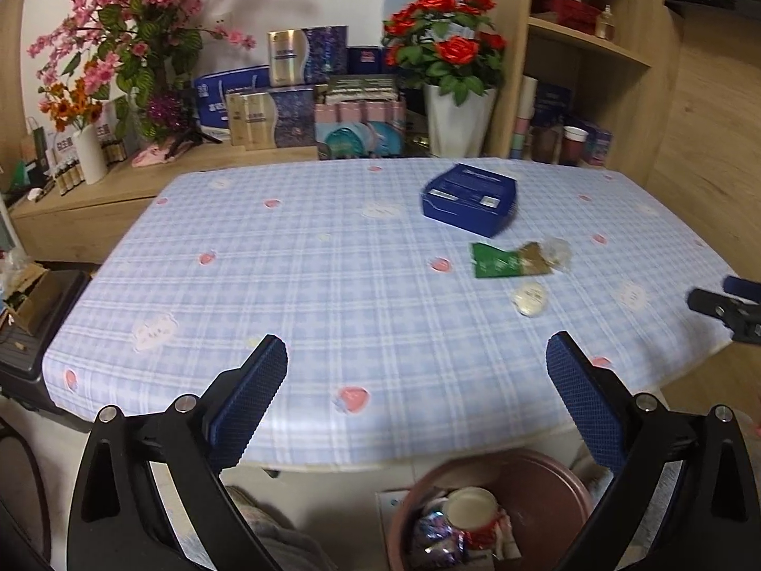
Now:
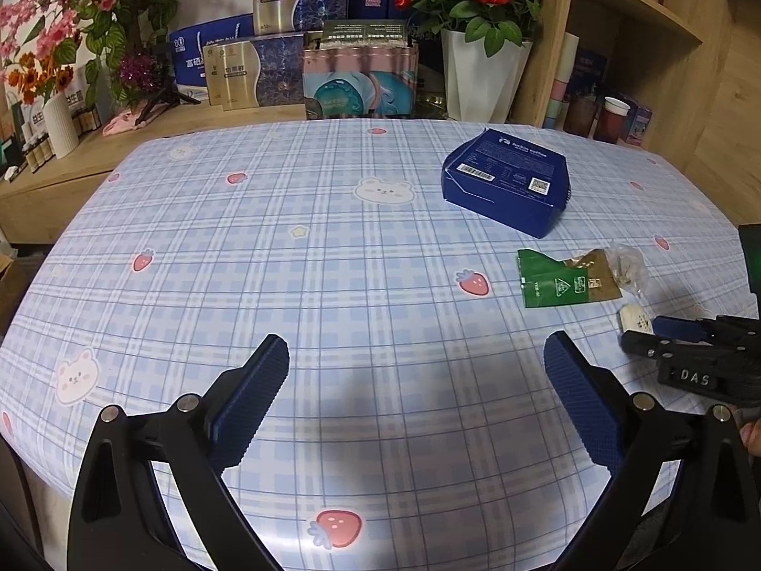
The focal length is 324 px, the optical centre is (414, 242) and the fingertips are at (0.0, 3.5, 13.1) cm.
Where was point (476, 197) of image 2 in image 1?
[444, 212]
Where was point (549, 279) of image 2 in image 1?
[492, 260]
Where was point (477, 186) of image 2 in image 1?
[445, 204]
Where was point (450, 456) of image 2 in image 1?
[422, 357]
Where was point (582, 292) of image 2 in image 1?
[516, 268]
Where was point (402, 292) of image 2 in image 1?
[393, 270]
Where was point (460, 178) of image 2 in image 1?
[433, 199]
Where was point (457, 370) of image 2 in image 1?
[427, 311]
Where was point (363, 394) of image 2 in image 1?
[369, 323]
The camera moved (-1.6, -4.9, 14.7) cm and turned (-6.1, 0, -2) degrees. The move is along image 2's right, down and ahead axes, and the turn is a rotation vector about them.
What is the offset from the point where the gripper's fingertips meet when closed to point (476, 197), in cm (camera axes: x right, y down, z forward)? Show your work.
In image 1: (444, 212)
Lens distortion: small
Without the rotation = (444, 212) rotated by (6.1, 0, 2) degrees = (446, 178)
Disparity in x = 446 − 476 = -30 px
Pixels from centre = 446 − 414 = 32 px
Depth = (focal length × move right − pixels from centre × move ahead) ÷ disparity = (324 × (-1.6) − 32 × 14.7) ÷ (-30) = (-518.4 − 470.4) ÷ (-30) = -988.8 ÷ (-30) = 33.0 cm
Right of the camera ≈ 6.5 cm
Down from the camera ≈ -4.7 cm
From the fingertips = (right, down, depth) − fingertips = (6.5, -4.7, 33.0) − (0.0, 3.5, 13.1) = (6.5, -8.2, 19.9) cm
Is that point where the fingertips would close? no
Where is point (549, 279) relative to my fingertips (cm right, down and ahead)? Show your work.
In image 1: (492, 260)
Lens distortion: too large to triangulate
Depth by eye ≈ 25.5 cm
Right of the camera ≈ 11.4 cm
Down from the camera ≈ 3.1 cm
From the fingertips = (right, down, depth) − fingertips = (11.4, 3.1, 25.5) − (0.0, 3.5, 13.1) = (11.4, -0.4, 12.4) cm
Is that point where the fingertips would close? no
